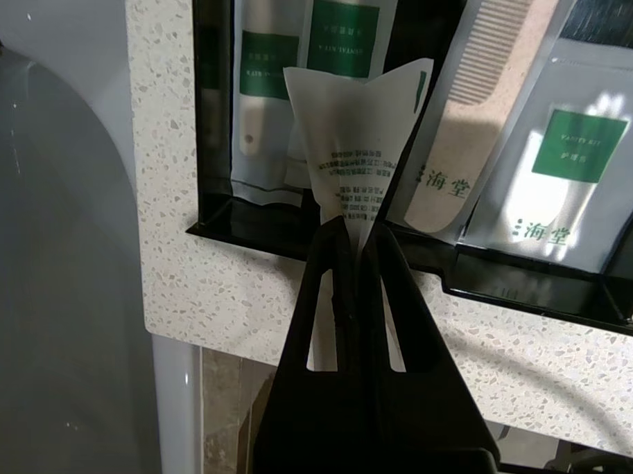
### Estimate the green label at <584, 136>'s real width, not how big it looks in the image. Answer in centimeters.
2.8

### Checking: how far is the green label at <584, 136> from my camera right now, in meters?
0.188

